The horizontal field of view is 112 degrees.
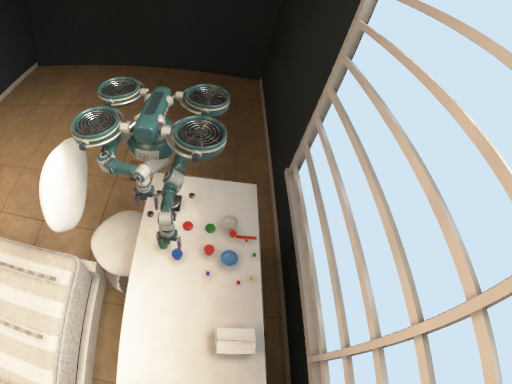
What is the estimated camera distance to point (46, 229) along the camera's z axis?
185.9 centimetres

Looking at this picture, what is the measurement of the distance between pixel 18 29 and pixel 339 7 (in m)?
5.03

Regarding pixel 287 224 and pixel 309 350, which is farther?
pixel 287 224

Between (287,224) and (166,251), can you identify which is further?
(287,224)

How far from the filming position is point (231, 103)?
3.69 meters

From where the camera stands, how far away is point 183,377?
0.94 metres

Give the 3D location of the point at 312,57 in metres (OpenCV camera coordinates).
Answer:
(0.461, -1.097, 1.913)

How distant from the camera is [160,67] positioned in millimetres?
4027

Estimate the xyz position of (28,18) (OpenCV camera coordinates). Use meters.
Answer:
(-4.076, -3.109, 2.669)

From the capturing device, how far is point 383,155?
95.9 cm

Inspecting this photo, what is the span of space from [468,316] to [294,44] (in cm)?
274.4

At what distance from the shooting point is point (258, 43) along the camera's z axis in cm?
382.0

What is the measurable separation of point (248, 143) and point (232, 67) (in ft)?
6.04

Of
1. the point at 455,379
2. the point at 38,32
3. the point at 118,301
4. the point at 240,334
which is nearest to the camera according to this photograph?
the point at 455,379

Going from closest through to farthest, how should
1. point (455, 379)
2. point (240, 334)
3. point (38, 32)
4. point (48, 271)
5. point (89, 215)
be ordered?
point (455, 379) → point (240, 334) → point (48, 271) → point (89, 215) → point (38, 32)

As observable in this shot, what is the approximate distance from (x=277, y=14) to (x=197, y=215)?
3540 mm

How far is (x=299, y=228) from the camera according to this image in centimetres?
168.1

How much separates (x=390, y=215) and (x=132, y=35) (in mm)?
4545

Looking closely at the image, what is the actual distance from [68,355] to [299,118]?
2.39 meters

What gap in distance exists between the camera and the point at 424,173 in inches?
25.59

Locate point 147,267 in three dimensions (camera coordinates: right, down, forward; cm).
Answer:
(-56.2, 39.1, 124.2)

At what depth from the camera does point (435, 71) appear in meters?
0.67

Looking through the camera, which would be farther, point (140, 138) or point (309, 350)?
point (309, 350)
